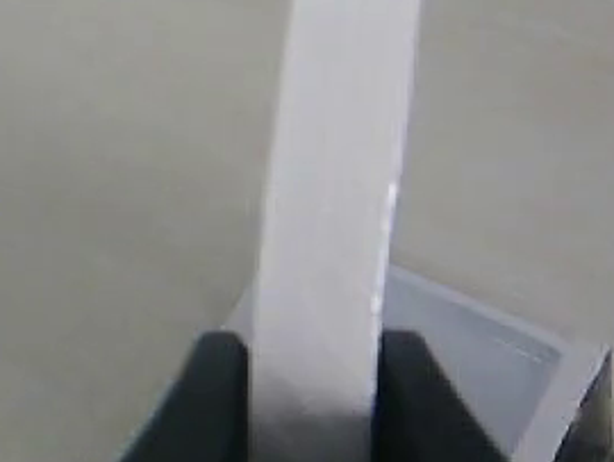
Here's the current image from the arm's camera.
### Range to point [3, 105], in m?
0.820 m

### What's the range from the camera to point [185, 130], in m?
0.758 m

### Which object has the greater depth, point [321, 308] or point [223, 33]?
Point [223, 33]

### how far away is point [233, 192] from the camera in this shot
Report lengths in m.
0.718 m

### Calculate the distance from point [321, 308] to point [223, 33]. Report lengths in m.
0.721 m

